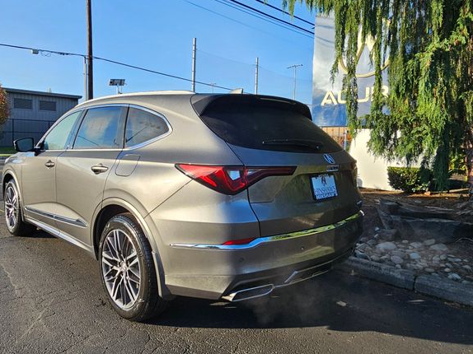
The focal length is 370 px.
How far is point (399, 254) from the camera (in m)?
4.281
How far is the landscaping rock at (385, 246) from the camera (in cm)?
450.8
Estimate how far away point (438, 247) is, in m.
4.395
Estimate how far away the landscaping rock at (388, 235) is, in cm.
485.2
